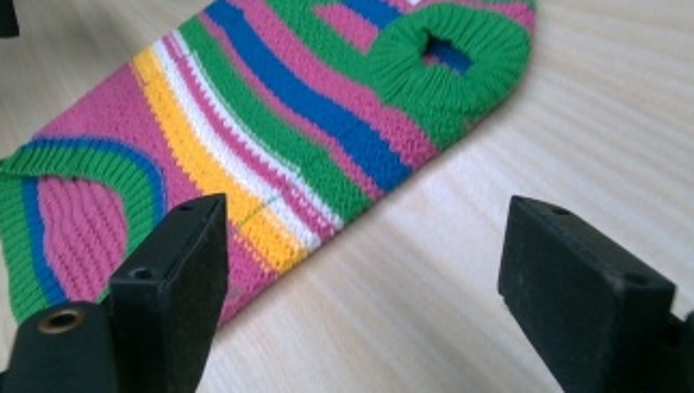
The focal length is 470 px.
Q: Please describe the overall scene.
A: A knitted item with stripes of pink, green, blue, yellow and white lies on a pale surface with a wood-like grain. It has green ribbed edging around its openings. Two black gripper jaws extend into view from the lower left and lower right.
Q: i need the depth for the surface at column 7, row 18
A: 7 inches
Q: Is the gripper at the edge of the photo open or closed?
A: The gripper is open, with a clear gap between its two jaws.
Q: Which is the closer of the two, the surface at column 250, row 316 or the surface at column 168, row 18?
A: The surface at column 250, row 316
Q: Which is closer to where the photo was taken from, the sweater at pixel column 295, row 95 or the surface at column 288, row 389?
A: The surface at column 288, row 389
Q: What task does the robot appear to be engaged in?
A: The robot appears to be positioning its gripper near a knitted item, possibly in order to grasp or handle it.
